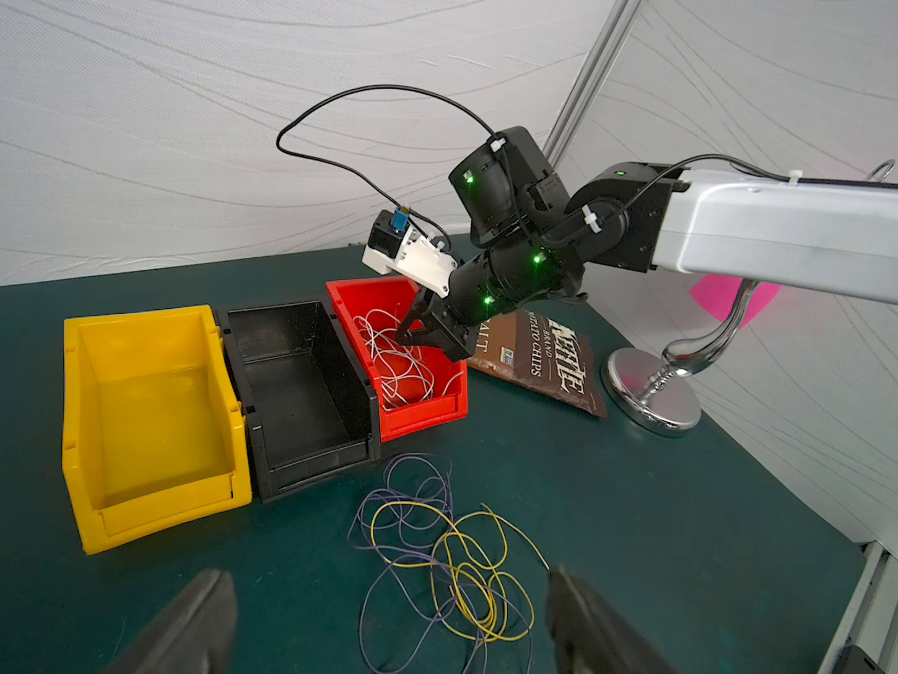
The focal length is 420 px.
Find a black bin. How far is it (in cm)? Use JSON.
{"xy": [303, 385], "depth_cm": 47.6}
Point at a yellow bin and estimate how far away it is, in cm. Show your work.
Pixel: (155, 451)
Opposite edges: (140, 312), (161, 529)
Span in pixels = sqrt((161 - 140)**2 + (529 - 312)**2) = 218 px
True span ~ 18.2 cm
Depth = focal length * true span / span in pixels = 420 * 18.2 / 218 = 35.1 cm
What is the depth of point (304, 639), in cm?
32.4
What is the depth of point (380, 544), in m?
0.386
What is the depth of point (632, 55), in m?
0.681
